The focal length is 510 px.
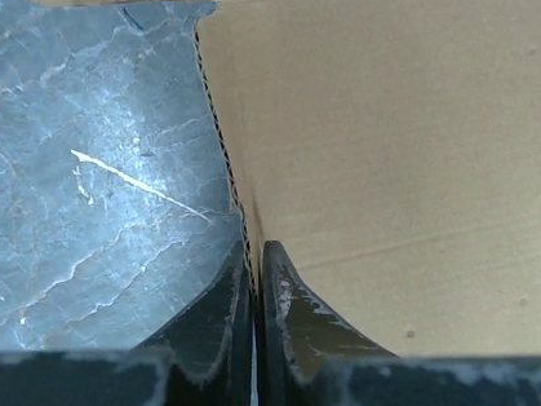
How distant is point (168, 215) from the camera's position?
22.6 centimetres

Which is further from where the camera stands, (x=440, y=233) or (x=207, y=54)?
(x=440, y=233)

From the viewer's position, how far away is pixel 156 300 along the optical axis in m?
0.239

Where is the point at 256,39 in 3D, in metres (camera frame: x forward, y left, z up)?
(0.188, 0.005, 0.062)

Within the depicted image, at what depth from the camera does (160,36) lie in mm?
202

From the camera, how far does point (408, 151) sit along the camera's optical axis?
8.13 inches

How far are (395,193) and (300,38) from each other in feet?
0.242

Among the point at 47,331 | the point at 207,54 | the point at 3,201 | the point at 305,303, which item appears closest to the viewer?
the point at 305,303

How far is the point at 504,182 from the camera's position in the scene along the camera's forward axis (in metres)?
0.218

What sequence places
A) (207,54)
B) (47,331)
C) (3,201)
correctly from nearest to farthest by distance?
(207,54)
(3,201)
(47,331)

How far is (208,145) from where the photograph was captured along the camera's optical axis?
0.716 feet

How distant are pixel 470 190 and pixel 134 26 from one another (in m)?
0.156

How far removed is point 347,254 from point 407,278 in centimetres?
3.1

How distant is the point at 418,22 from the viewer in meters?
0.193

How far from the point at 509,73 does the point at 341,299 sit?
0.117 m

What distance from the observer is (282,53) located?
19.0 cm

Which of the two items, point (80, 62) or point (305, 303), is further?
point (80, 62)

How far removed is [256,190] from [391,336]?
3.75 inches

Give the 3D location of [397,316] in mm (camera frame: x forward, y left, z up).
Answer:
(229, -57, -51)

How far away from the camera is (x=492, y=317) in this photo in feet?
0.786

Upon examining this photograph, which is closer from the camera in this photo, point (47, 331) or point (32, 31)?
point (32, 31)

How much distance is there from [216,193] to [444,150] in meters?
0.099

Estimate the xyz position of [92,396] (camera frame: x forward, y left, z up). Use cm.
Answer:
(3.3, 1.2, -1.3)
